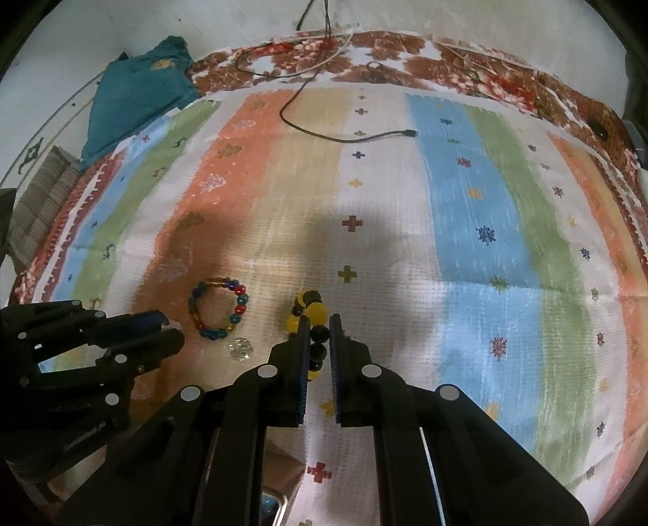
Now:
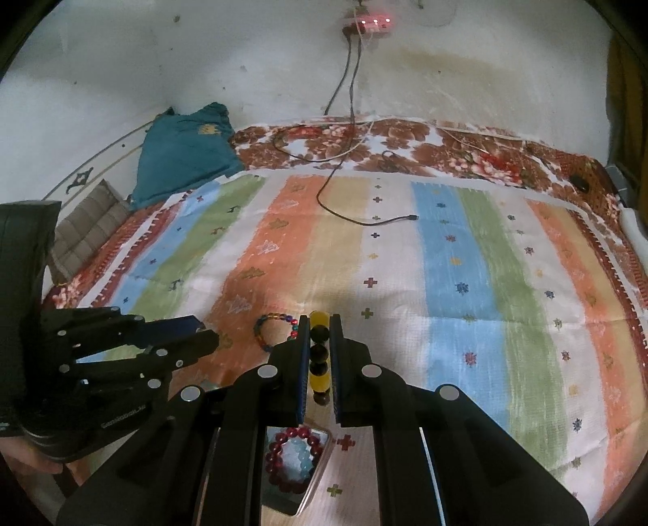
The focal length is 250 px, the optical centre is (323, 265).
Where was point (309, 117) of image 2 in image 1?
[278, 35]
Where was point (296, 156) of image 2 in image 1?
[261, 74]
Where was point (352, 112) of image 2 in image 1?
[330, 24]
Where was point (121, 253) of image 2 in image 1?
[69, 222]
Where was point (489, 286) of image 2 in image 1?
[520, 234]
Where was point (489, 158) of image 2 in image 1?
[499, 80]
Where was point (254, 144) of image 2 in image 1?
[213, 70]
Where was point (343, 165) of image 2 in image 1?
[318, 77]
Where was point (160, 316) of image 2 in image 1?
[96, 294]
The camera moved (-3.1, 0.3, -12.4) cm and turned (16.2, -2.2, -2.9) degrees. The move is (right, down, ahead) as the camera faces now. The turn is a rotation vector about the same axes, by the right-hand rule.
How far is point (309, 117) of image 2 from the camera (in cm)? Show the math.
Match in image 1: (278, 35)
Lens distortion: too large to triangulate
Estimated depth ≈ 86.5 cm
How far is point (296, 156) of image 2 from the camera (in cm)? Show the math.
Match in image 1: (261, 74)
Lens distortion: too large to triangulate
Estimated depth ≈ 72.5 cm
